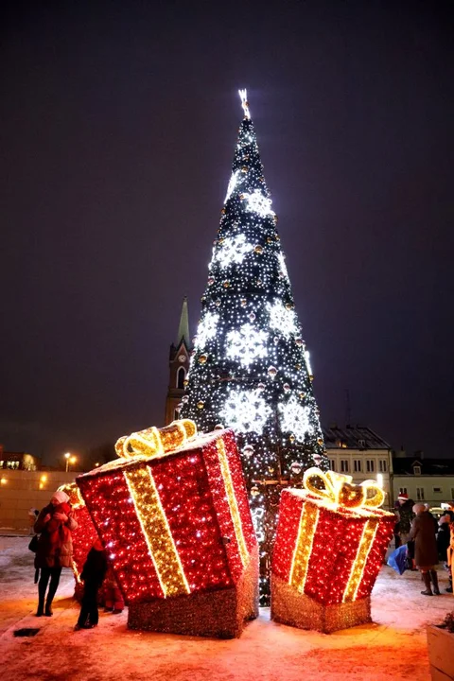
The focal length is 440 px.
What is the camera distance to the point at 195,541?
5.15 m

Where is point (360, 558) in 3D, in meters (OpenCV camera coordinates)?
(1.78, 2.90, 5.89)

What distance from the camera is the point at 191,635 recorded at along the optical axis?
5180mm

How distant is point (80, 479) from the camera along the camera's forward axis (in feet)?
17.7

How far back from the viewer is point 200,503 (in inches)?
201

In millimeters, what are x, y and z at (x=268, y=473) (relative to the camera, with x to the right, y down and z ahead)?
(688, 2222, 7402)

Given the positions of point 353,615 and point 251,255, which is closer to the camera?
point 353,615

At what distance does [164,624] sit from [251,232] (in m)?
6.89

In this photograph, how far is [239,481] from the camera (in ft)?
21.3

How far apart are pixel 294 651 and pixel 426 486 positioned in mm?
45556

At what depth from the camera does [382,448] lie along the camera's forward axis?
42562mm

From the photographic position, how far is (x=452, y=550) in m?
7.04

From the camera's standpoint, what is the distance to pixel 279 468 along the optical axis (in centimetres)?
745

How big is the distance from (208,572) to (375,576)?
2.56 m

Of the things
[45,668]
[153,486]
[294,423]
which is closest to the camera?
[45,668]

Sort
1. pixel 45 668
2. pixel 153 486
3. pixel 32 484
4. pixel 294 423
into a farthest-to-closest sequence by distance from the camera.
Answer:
pixel 32 484 > pixel 294 423 > pixel 153 486 > pixel 45 668

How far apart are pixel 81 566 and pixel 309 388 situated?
4894 millimetres

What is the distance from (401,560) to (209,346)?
19.0 ft

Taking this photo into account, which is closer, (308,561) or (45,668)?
(45,668)

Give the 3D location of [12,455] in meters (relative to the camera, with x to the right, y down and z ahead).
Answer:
(-29.23, 15.68, 60.41)

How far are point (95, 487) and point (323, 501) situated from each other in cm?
305

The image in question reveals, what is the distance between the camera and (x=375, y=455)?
42.2 m
